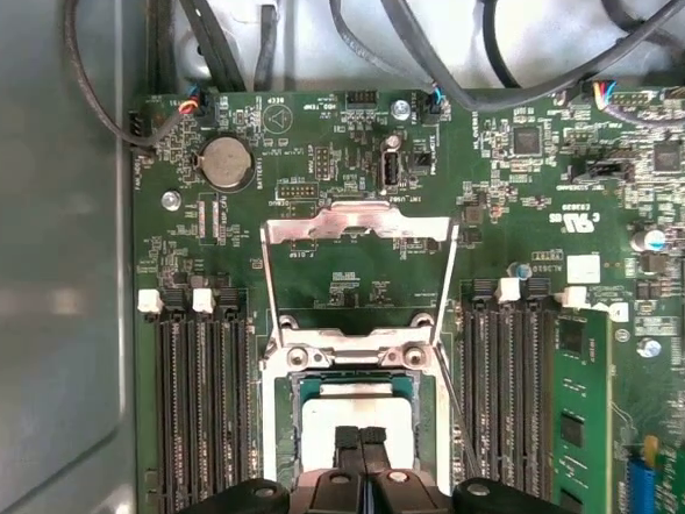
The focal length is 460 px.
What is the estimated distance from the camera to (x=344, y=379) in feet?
0.58

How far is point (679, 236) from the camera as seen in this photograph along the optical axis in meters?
0.19

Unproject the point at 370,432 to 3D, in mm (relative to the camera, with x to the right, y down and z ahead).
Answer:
(9, 57, 148)

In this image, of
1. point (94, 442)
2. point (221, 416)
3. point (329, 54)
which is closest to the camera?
point (94, 442)

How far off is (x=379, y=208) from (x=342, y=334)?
0.194 feet

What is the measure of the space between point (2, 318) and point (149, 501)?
108 mm

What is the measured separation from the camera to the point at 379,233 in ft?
0.47

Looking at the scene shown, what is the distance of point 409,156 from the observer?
187 mm

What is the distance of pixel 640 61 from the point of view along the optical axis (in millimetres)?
204

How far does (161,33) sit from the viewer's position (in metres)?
0.20

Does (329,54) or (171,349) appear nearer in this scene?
(171,349)

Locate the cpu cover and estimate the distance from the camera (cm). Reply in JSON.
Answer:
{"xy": [355, 223], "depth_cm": 14.2}

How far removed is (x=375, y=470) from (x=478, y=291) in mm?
86

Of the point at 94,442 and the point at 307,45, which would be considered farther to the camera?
the point at 307,45

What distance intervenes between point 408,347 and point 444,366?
1.7 centimetres

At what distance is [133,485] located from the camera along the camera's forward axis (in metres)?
0.18

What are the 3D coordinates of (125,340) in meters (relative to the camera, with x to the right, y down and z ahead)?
(-0.086, 0.033, 0.180)

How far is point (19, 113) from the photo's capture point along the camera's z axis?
0.409 ft
